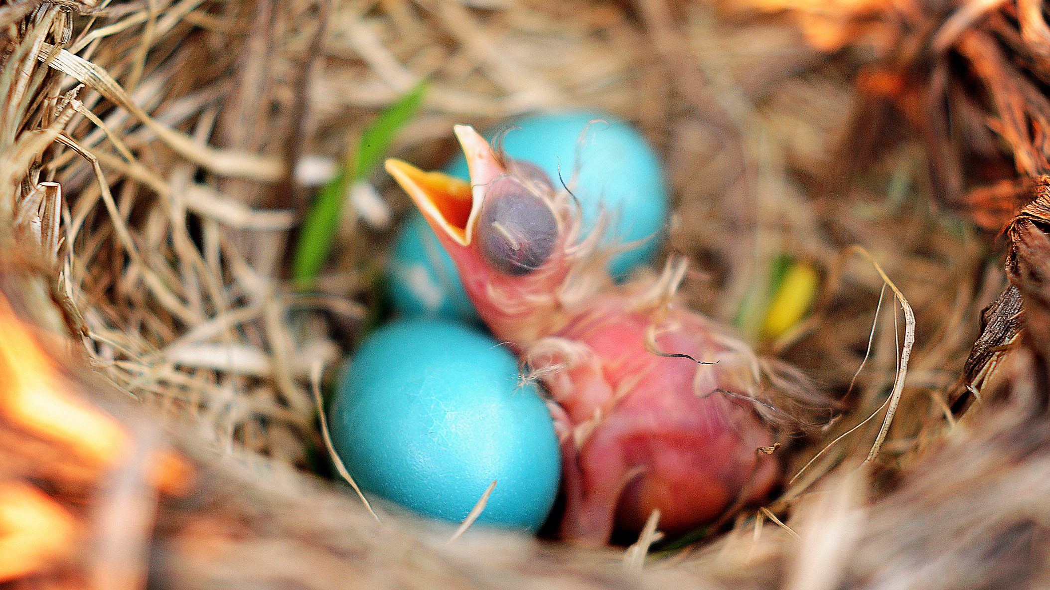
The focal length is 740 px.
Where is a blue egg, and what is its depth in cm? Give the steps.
Pixel: (596, 190)
Opposite edges: (393, 282), (653, 152)
Size in the image = √((653 - 393)² + (282 - 152)²) = 291 px
Real size ≈ 3.1 cm
Depth = focal length · real size / size in the image = 740 · 3.1 / 291 = 7.9 cm
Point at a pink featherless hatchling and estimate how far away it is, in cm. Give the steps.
Pixel: (607, 355)
Opposite edges: (396, 160), (739, 506)
Size in the image = √((739 - 396)² + (506 - 160)²) = 487 px
Real size ≈ 4.4 cm
Depth = focal length · real size / size in the image = 740 · 4.4 / 487 = 6.7 cm
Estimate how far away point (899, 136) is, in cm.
9.0
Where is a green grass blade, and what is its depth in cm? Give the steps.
Pixel: (340, 186)
Opposite edges: (292, 278), (422, 81)
Size in the image = √((422 - 292)² + (278 - 81)²) = 236 px
Real size ≈ 2.5 cm
Depth = focal length · real size / size in the image = 740 · 2.5 / 236 = 7.8 cm
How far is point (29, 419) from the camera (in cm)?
4.6
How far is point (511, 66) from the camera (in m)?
0.093
